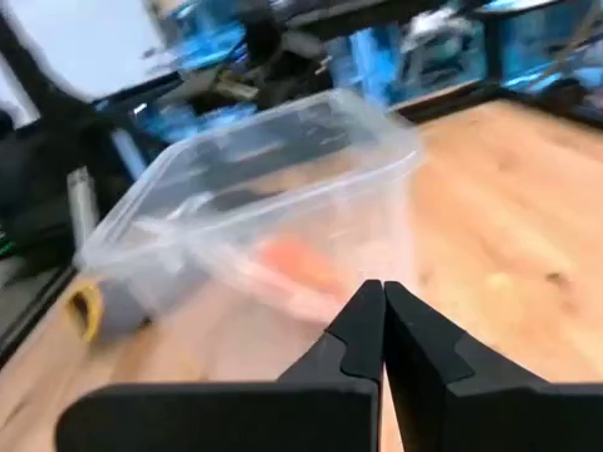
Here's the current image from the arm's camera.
The distance from the camera to point x=548, y=39 comes out to 287 cm.
Between point x=146, y=273 and point x=505, y=177, the one more in the foreground is point x=146, y=273.
The offset in depth of point x=288, y=183 relative to point x=319, y=212 is 20 cm.
The estimated distance from point x=548, y=39 to point x=505, y=177 is 321 cm.
Point x=133, y=32 is more remote from the camera than point x=557, y=418 by 291 cm.
The real-world distance between point x=133, y=32 and point x=288, y=183 is approximately 306 cm.
